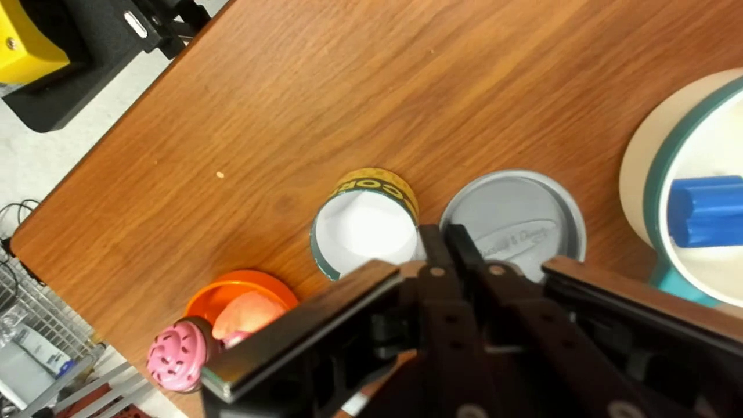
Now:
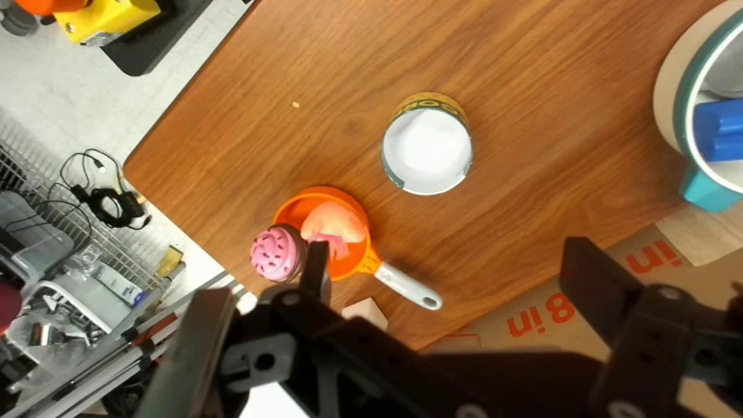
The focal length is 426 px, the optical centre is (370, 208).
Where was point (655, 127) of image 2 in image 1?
[622, 218]
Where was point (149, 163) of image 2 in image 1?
[43, 234]
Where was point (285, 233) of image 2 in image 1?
[195, 330]
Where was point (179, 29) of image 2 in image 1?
[96, 83]
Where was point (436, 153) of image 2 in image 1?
[377, 241]
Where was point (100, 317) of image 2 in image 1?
[15, 391]
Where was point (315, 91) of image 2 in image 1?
[243, 160]
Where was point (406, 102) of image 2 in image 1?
[345, 179]
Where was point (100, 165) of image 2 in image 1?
hidden
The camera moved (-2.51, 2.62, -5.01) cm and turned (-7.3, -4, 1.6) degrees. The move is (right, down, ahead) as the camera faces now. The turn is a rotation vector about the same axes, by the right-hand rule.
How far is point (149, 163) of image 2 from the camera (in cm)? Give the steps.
In image 1: (43, 234)
Lens distortion: small
Without the rotation = (43, 234) rotated by (7.3, 4, -1.6) degrees = (88, 188)
Shift in x = 88 - 149 = -61 px
Pixels from centre = 88 - 370 = -282 px
Depth = (focal length * move right - pixels from centre * move ahead) / shift = (426 * (-2.51) - (-282) * (-5.01)) / (-61) = (-1069.26 - 1412.82) / (-61) = -2482.08 / (-61) = 40.7 cm
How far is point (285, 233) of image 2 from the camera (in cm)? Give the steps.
In image 1: (195, 330)
Lens distortion: small
Without the rotation = (195, 330) rotated by (7.3, 4, -1.6) degrees = (236, 275)
Shift in x = 236 - 285 = -49 px
Pixels from centre = 236 - 370 = -134 px
Depth = (focal length * move right - pixels from centre * move ahead) / shift = (426 * (-2.51) - (-134) * (-5.01)) / (-49) = (-1069.26 - 671.34) / (-49) = -1740.6 / (-49) = 35.5 cm
